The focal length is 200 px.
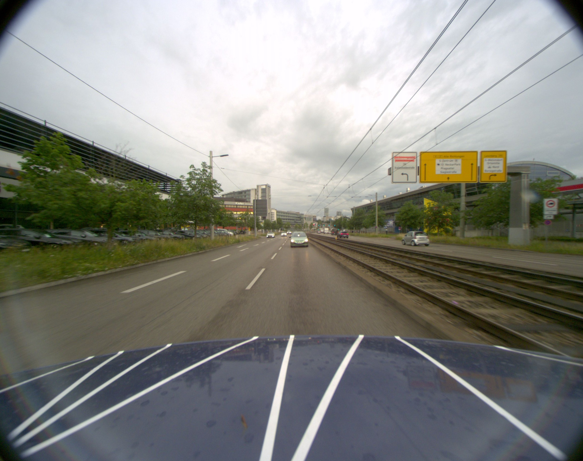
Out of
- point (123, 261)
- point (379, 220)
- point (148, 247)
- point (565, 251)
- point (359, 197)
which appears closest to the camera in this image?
point (123, 261)

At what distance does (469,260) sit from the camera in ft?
36.1

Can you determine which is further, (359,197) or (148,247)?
(359,197)

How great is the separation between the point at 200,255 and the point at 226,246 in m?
7.74

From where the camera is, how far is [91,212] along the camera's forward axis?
9.37 meters

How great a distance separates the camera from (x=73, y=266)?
8.45m

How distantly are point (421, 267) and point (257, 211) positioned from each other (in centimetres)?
4046

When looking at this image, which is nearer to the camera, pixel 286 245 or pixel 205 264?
pixel 205 264

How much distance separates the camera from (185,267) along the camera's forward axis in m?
10.3

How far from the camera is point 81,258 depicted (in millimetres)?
9398

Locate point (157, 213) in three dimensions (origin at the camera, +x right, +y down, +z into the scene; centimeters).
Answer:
(-795, -115, 1203)

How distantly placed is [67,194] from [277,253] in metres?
11.3

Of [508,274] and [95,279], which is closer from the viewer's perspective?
[508,274]

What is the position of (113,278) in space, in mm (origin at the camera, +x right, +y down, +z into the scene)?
(-7332, 1872, 8372)

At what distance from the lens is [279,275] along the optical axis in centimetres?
783

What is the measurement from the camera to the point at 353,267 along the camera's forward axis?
29.5 ft

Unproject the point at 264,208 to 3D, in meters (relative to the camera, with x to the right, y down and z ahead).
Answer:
(-6.42, -5.52, 46.28)

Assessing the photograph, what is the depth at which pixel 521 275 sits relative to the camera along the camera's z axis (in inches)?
264

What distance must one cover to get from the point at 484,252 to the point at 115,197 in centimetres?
2436

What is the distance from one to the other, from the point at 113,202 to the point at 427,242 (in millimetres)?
24286

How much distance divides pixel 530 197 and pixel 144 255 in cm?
3212

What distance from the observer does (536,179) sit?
20.6 m

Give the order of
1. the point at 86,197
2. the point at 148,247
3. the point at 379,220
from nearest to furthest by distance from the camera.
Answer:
1. the point at 86,197
2. the point at 148,247
3. the point at 379,220
